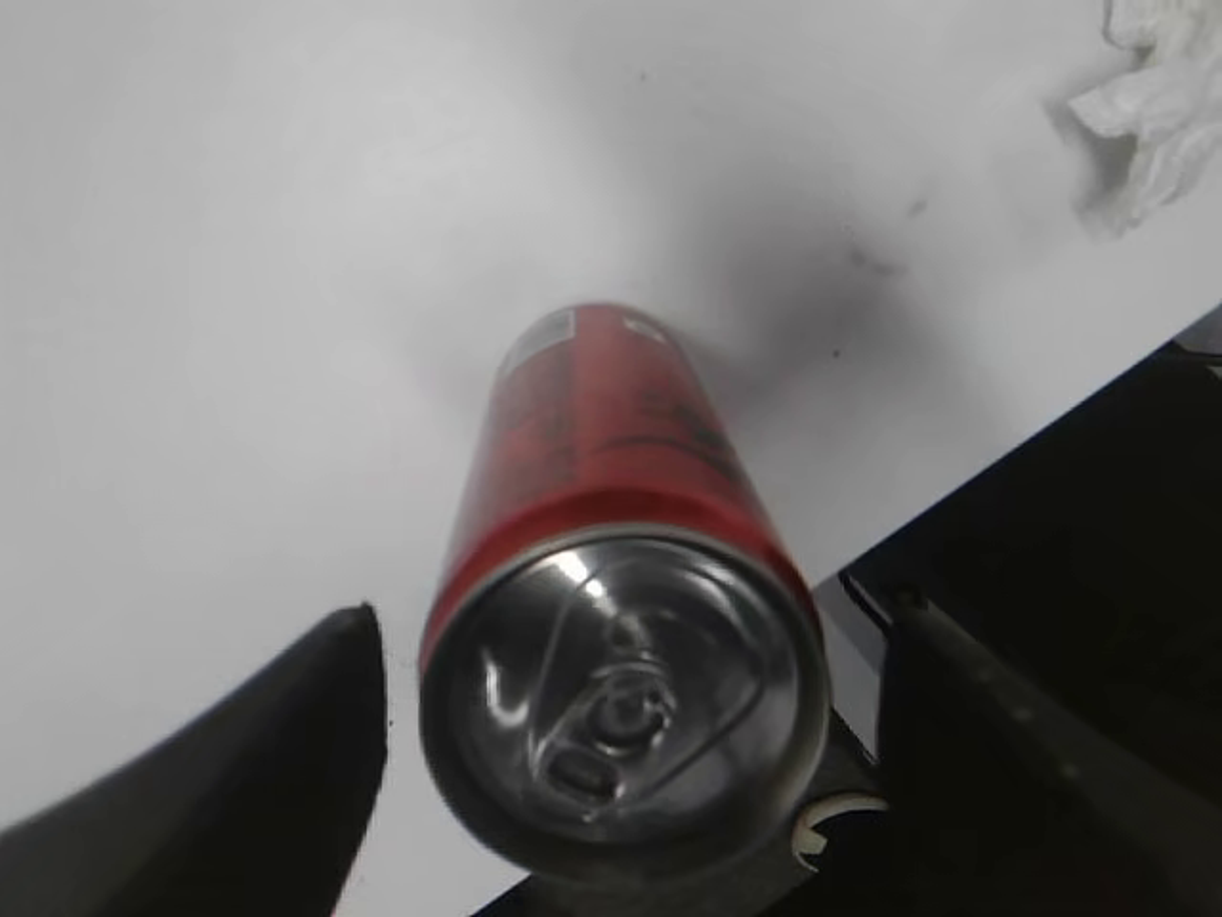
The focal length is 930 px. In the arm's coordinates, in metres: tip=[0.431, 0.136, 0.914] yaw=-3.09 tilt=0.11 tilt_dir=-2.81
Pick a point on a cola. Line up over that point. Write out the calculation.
Cola: at (611, 575)
Where the gripper would land: (632, 677)
Error right in the image ≈ -0.002 m
Error up in the image ≈ 0.014 m
Image right, in the arm's axes = (cos(yaw), sin(yaw)) = (cos(-3.09), sin(-3.09)) = (-0.999, -0.052)
Image up, in the arm's axes = (-sin(yaw), cos(yaw)) = (0.052, -0.999)
Move = error right × image right + error up × image up = -0.002 × (-0.999, -0.052) + 0.014 × (0.052, -0.999) = (0.003, -0.014) m
Goal = tip + move = (0.431, 0.136) + (0.003, -0.014) = (0.434, 0.122) m
Length of the move = √(0.003² + (-0.014)²) = 0.014 m
Lined up before the move (within 0.02 m)? 0.014 < 0.02, so yes
